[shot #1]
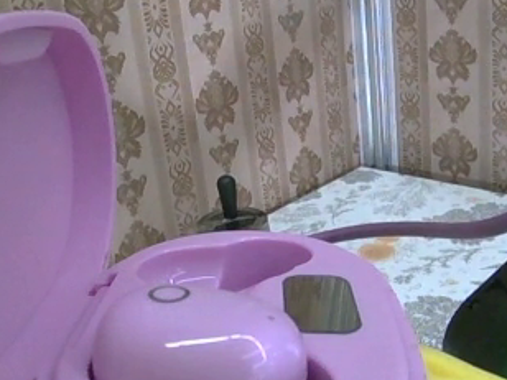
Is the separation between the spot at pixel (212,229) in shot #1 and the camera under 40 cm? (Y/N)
N
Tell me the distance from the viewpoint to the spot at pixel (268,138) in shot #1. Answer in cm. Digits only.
83.2
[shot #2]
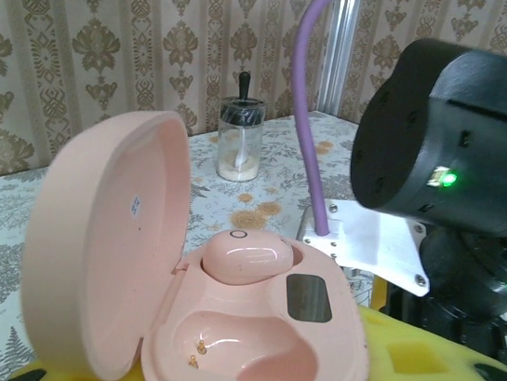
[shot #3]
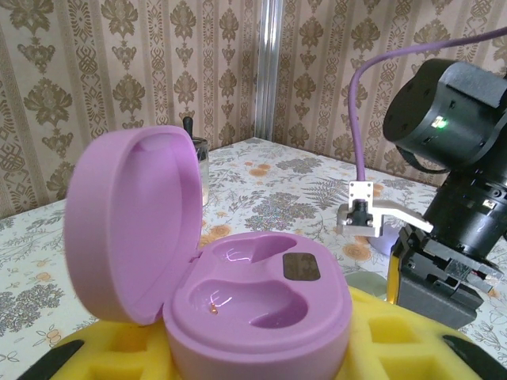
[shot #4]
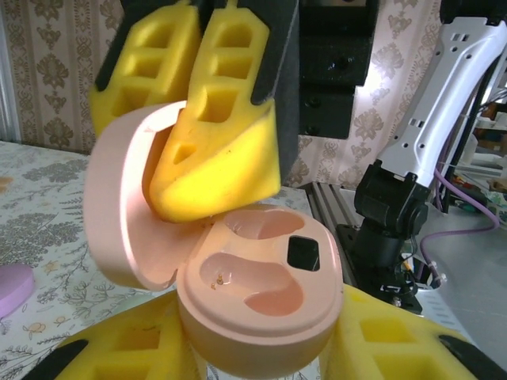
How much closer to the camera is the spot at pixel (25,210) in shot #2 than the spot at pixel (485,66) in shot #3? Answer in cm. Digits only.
17.5
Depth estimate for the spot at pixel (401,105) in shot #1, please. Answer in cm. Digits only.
94.1
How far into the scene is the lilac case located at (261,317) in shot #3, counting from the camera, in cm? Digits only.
6.6
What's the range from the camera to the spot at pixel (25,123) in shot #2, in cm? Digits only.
49.2
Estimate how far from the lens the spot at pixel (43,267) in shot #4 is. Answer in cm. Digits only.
35.4
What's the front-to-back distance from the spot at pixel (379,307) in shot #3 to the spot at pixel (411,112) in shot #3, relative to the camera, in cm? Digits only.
15.5
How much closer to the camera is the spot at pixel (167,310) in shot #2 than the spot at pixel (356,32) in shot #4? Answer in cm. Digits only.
4.6
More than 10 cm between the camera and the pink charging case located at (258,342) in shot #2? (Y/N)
N
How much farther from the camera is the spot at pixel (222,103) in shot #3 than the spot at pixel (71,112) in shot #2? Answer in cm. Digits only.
27.6
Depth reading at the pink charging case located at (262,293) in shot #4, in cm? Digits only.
7.2
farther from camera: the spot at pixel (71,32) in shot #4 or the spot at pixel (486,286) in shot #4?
spot at pixel (71,32) in shot #4
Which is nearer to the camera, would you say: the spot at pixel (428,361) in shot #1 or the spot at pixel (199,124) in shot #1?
spot at pixel (428,361) in shot #1
